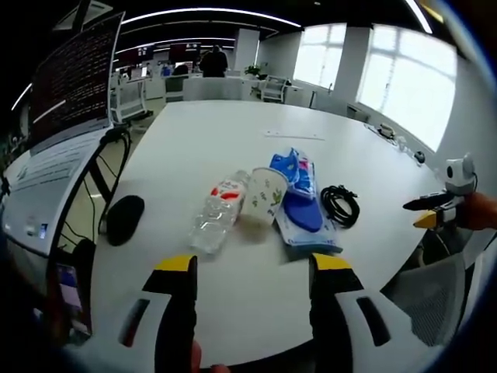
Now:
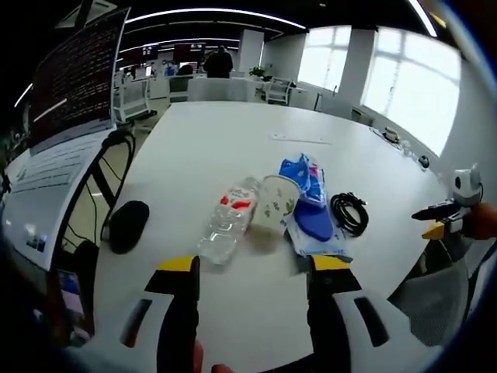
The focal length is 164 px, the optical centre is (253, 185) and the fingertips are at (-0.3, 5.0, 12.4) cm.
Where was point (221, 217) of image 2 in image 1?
[212, 208]
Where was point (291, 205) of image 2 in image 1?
[278, 195]
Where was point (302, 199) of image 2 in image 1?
[290, 190]
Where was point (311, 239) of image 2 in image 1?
[301, 230]
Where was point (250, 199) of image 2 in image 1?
[239, 190]
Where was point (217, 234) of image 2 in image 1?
[207, 222]
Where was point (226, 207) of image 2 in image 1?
[216, 198]
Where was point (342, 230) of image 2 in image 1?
[331, 221]
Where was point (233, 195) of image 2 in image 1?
[223, 187]
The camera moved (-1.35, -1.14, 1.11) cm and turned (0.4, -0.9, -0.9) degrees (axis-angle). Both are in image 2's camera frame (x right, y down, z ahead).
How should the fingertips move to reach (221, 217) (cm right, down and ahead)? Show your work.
Match in image 1: (212, 208)
Lens distortion: small
Corrected for the turn = (212, 208) rotated by (-0.4, 0.9, 0.9) degrees = (214, 208)
Disparity in y = 208 − 217 = -9 px, too small to triangulate
Depth by eye ≈ 22.4 cm
Right of the camera ≈ -4.4 cm
Down from the camera ≈ 4.6 cm
Offset = (right, down, depth) − fingertips = (-4.4, 4.6, 22.4) − (-0.3, 5.0, 12.4) = (-4.1, -0.4, 10.0) cm
Between the fingers? no
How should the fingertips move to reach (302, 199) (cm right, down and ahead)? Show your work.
Match in image 1: (290, 190)
Lens distortion: small
Corrected for the turn = (290, 190) rotated by (-0.4, 0.9, 0.9) degrees = (293, 192)
Disparity in x = 293 − 302 = -9 px, too small to triangulate
Depth by eye ≈ 29.4 cm
Right of the camera ≈ 9.1 cm
Down from the camera ≈ 2.6 cm
Offset = (right, down, depth) − fingertips = (9.1, 2.6, 29.4) − (-0.3, 5.0, 12.4) = (9.4, -2.4, 17.0) cm
Between the fingers? no
